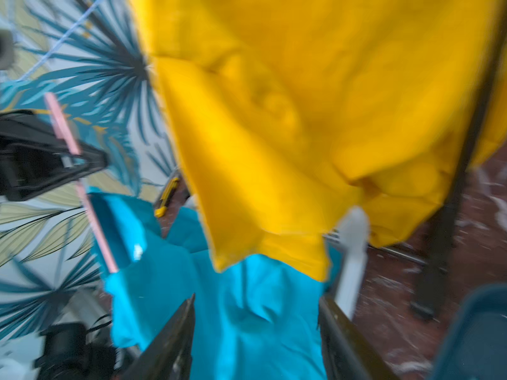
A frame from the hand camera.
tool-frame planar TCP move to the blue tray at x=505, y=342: Right by 278 mm / down by 164 mm.
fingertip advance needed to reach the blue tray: 81 mm.
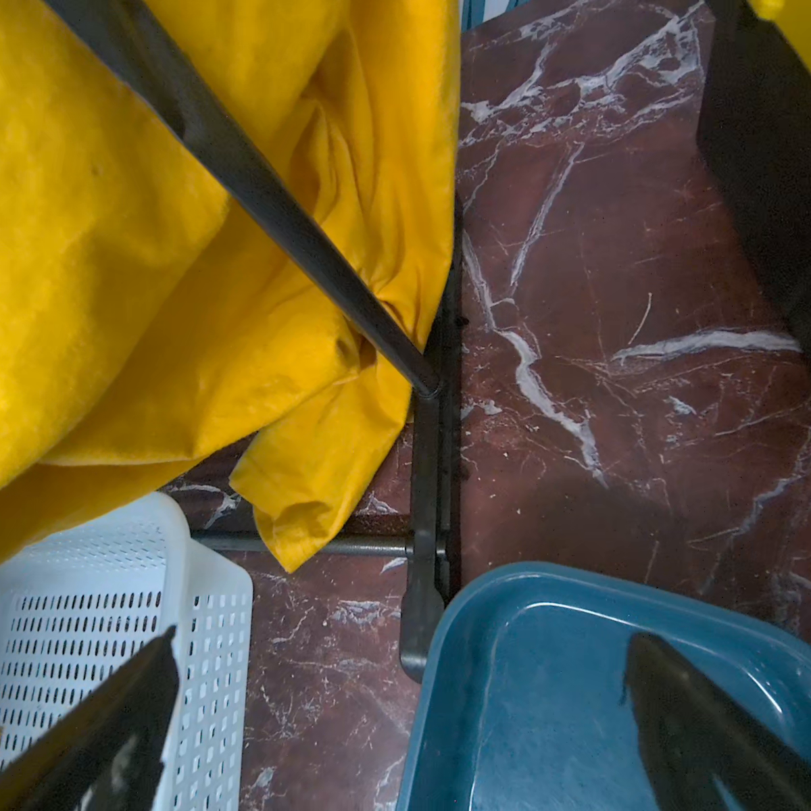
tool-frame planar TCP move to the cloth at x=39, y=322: Left by 90 mm / up by 53 mm.
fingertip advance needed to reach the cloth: 45 mm.
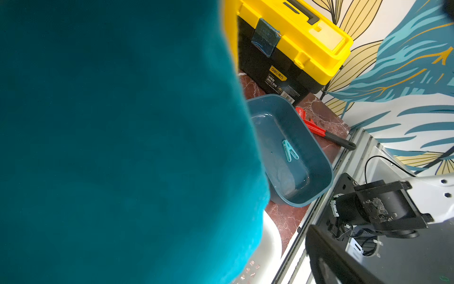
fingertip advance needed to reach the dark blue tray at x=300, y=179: 255 mm.
